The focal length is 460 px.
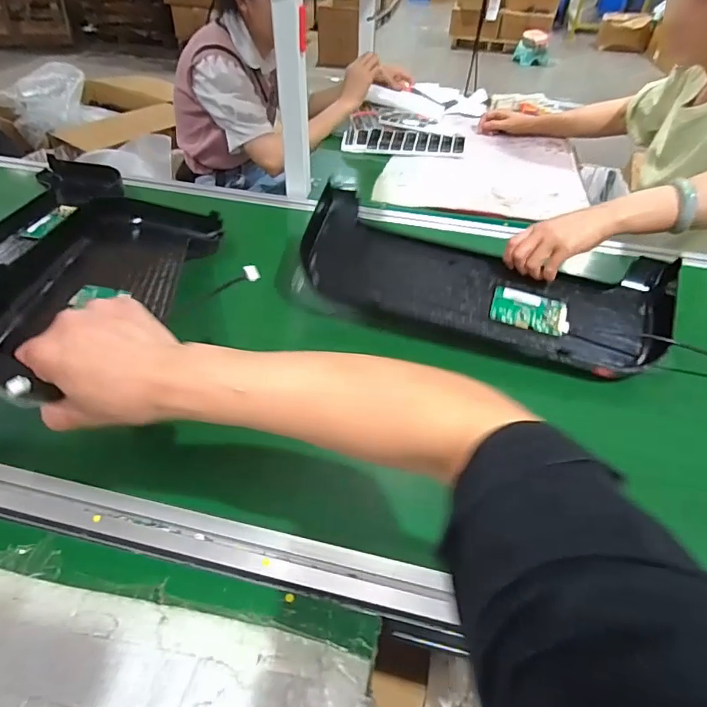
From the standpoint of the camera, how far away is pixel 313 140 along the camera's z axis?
3.825ft

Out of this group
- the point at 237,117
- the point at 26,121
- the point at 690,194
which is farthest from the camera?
the point at 26,121

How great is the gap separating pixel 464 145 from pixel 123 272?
0.80 metres

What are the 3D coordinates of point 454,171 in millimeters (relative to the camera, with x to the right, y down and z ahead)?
(215, -387, 988)

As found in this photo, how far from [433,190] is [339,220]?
13.04 inches

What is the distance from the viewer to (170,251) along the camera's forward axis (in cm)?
75.6

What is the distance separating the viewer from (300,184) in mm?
892

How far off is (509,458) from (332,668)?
24.1cm

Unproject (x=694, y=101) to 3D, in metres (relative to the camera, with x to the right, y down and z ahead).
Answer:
(0.638, -0.473, 0.869)

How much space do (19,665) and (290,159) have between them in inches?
31.44

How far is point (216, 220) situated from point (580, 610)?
75.6cm

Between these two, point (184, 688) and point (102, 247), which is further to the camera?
point (102, 247)

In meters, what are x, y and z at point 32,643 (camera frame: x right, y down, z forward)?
(-0.243, 0.220, 0.352)

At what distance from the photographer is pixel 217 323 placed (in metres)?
0.63

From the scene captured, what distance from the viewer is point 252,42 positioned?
112.6cm

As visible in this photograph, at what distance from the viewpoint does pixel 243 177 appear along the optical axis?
52.39 inches

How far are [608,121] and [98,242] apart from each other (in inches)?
45.22

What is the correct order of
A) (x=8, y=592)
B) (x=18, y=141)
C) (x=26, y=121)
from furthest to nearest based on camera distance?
(x=26, y=121) > (x=18, y=141) > (x=8, y=592)

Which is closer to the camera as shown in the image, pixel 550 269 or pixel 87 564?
pixel 87 564

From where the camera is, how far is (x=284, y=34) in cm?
73.2

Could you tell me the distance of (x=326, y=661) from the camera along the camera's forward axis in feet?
1.17

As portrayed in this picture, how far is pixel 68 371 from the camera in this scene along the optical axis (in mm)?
285

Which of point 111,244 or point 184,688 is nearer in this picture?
point 184,688
